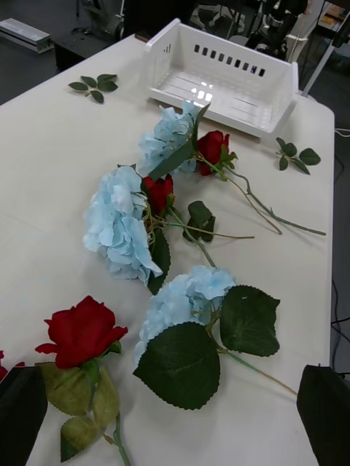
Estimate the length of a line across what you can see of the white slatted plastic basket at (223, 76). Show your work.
Actual span ≈ 36.5 cm
Edge pixels: (144, 52), (294, 106)
Span in pixels = √((294 - 144)² + (106 - 52)²) = 159 px
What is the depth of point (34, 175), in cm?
49.6
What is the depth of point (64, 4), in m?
3.007
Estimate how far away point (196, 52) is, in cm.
82.7
